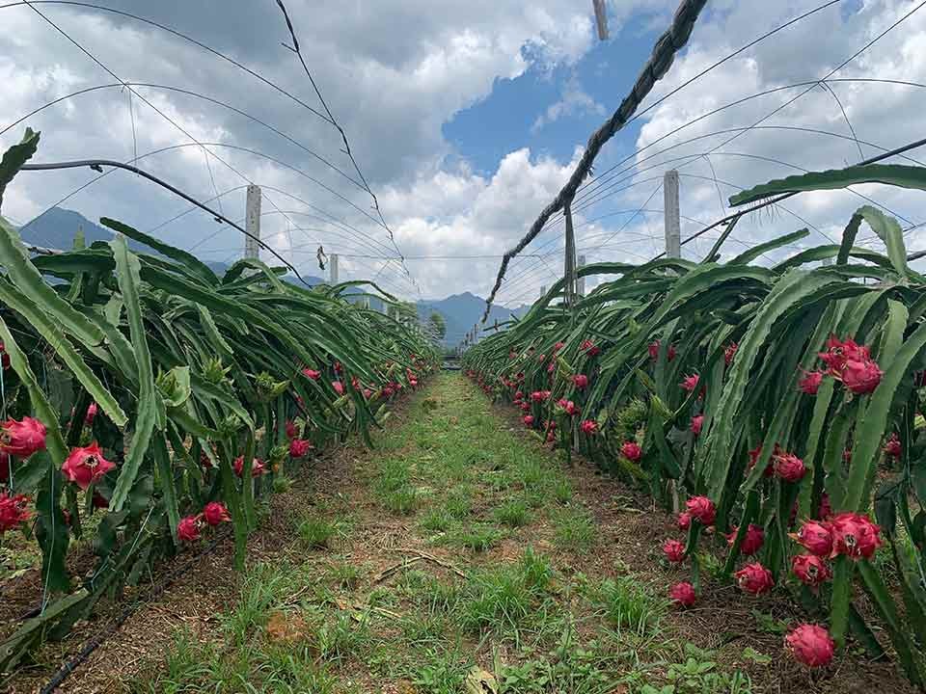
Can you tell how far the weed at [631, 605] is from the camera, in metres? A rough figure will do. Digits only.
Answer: 3.8
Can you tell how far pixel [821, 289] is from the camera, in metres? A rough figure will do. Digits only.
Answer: 3.4
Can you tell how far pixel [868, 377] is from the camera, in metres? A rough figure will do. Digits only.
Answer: 2.9
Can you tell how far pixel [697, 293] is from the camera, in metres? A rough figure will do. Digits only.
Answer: 4.3
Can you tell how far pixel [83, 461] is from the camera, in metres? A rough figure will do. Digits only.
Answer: 2.8
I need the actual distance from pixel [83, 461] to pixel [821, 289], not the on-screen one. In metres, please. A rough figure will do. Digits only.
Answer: 3.4
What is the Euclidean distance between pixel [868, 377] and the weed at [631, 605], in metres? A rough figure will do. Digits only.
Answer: 1.8
